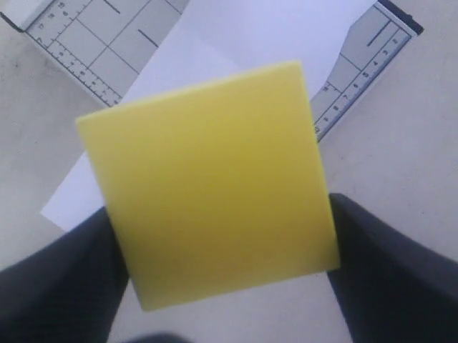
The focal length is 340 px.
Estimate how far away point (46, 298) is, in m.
0.071
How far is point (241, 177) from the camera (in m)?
0.101
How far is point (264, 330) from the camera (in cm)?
5.1
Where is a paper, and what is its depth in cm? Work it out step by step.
Location: (209, 168)
Opposite edges: (108, 211), (320, 163)
Apparent span = sqrt((320 - 108)^2 + (211 - 163)^2) = 217 px
Actual span: about 6.4 cm
Distance = focal length * actual span / apparent span = 340 * 6.4 / 217 = 10.0 cm
